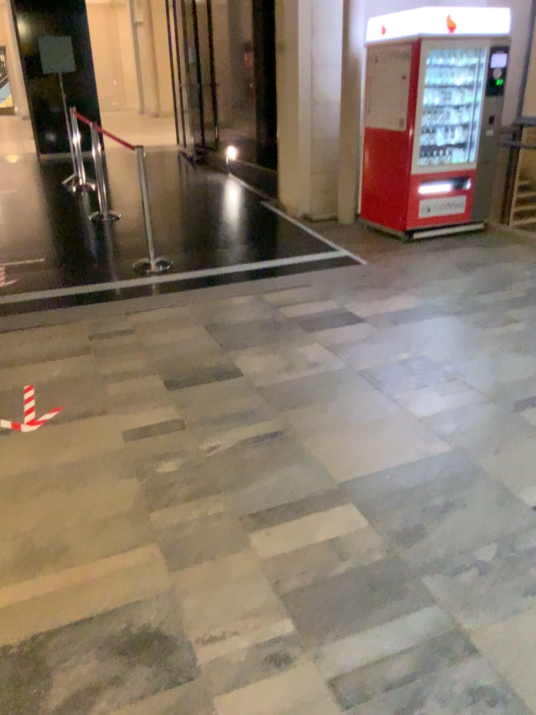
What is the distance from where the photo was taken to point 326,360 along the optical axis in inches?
139

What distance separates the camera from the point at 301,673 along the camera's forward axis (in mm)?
1664

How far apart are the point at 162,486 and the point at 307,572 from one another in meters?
0.76

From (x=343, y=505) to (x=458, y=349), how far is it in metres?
1.69

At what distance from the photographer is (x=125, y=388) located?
3.27m

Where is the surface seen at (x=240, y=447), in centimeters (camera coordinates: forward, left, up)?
(272, 12, -45)

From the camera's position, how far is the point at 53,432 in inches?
113

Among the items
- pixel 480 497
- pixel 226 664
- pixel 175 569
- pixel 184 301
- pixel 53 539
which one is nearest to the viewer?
pixel 226 664

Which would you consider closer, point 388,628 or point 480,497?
point 388,628

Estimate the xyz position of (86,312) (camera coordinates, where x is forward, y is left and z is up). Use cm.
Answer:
(439, 134, 27)

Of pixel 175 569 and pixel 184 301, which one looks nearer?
pixel 175 569

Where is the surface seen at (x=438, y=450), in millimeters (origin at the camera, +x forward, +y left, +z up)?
(2660, -773, -451)

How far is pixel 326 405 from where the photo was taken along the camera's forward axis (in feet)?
9.99

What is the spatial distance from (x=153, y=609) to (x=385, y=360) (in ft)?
6.85

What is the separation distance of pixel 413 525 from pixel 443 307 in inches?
96.6

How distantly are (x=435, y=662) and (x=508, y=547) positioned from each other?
0.57 m

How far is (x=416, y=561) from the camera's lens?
204cm

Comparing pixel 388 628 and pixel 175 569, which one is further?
pixel 175 569

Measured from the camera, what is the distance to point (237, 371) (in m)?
3.42

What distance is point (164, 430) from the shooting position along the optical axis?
287cm

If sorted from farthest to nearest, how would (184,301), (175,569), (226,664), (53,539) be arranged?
(184,301), (53,539), (175,569), (226,664)

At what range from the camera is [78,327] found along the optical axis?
13.5 feet

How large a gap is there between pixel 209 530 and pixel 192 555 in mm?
137
